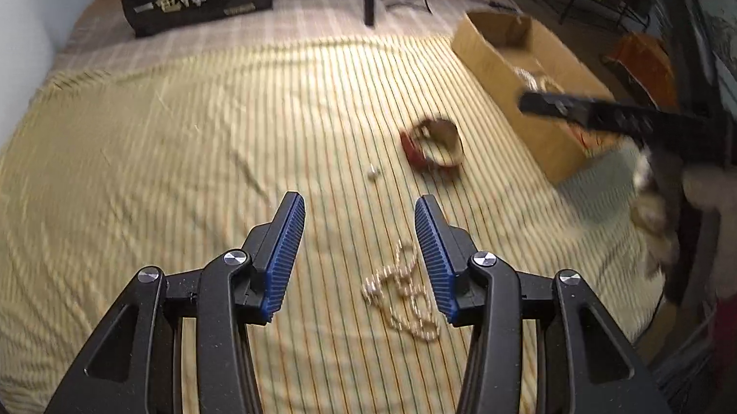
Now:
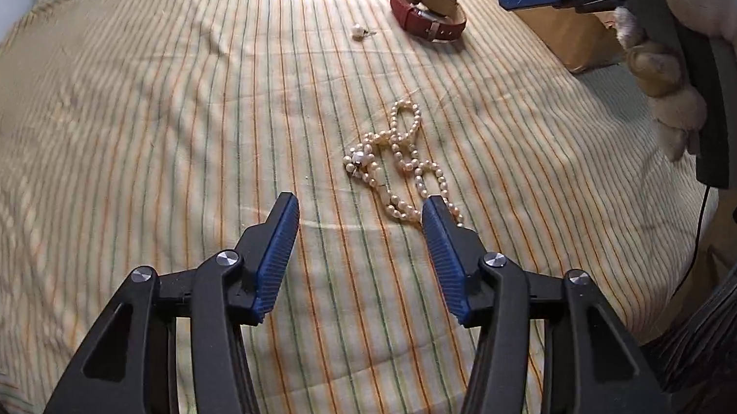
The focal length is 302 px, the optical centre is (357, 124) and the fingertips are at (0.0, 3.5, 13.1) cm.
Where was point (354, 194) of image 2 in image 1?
[368, 312]
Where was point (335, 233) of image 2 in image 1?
[355, 339]
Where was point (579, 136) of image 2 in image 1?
[547, 249]
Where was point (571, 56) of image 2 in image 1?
[553, 168]
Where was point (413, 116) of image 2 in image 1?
[412, 253]
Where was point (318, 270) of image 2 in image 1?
[344, 361]
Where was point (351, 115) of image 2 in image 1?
[366, 253]
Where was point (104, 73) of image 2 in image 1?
[153, 194]
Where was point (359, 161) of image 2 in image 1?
[372, 292]
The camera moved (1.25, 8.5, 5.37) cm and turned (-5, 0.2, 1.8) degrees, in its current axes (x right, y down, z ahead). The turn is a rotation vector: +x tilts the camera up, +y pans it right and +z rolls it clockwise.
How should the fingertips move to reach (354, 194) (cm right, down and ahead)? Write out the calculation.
Match in image 1: (368, 312)
Lens distortion: too large to triangulate
Depth ≈ 14.4 cm
Right of the camera = (x - centre x) · depth / focal length = (354 - 357) · 14.4 / 302 = -0.1 cm
Down from the camera = (y - centre y) · depth / focal length = (194 - 124) · 14.4 / 302 = 3.3 cm
From the fingertips = (right, down, depth) - fingertips = (-0.1, 3.3, 14.4) - (0.0, 3.5, 13.1) = (-0.1, -0.2, 1.3) cm
Between the fingers? maybe
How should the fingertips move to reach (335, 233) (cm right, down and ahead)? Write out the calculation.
Match in image 1: (355, 339)
Lens distortion: too large to triangulate
Depth ≈ 13.0 cm
Right of the camera ≈ -1.0 cm
Down from the camera ≈ 4.9 cm
From the fingertips = (right, down, depth) - fingertips = (-1.0, 4.9, 13.0) - (0.0, 3.5, 13.1) = (-1.0, 1.4, -0.1) cm
Between the fingers? maybe
